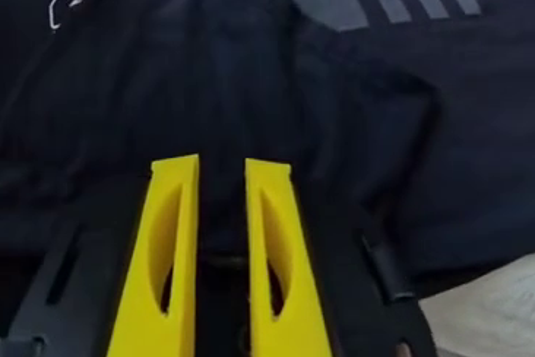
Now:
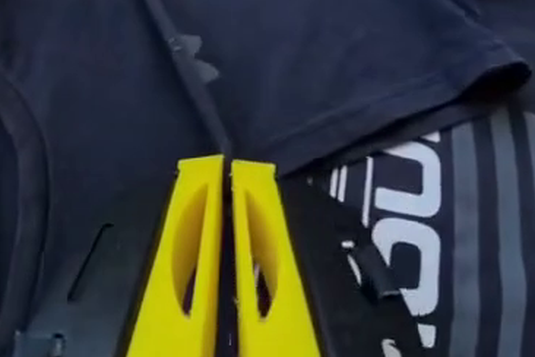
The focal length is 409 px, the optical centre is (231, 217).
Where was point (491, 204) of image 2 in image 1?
out of view
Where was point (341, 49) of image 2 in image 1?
out of view
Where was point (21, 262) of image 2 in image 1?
out of view
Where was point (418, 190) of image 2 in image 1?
out of view
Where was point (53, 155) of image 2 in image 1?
out of view
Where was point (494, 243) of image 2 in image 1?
out of view
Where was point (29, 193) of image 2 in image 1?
out of view
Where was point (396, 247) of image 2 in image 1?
out of view
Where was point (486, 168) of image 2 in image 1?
out of view
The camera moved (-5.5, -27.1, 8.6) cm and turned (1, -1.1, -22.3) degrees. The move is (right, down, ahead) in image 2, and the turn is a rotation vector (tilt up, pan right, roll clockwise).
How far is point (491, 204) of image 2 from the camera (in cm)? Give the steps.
Same point in image 1: out of view, so can't triangulate
Estimated depth ~ 18.4 cm
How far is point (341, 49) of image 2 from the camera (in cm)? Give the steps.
Same point in image 1: out of view, so can't triangulate
Estimated depth ~ 20.7 cm
